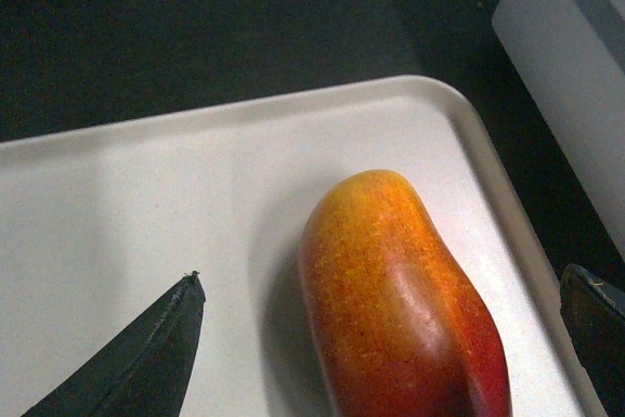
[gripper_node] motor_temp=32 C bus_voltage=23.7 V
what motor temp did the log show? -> The log showed a motor temp of 32 C.
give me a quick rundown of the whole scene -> A reddish-orange fruit, likely a mango, sits toward the right side of a white tray with a raised rim. The tray is on a dark surface, with a pale grey object in the top right corner. Two dark gripper fingers come in from the lower left and right edges.
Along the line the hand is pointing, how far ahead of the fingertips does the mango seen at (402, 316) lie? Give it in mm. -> 14
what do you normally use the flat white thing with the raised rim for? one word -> Holding
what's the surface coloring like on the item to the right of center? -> It fades from yellow-orange at the top to deep red lower down, with fine speckles.
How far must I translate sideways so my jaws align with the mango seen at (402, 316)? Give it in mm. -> right: 8
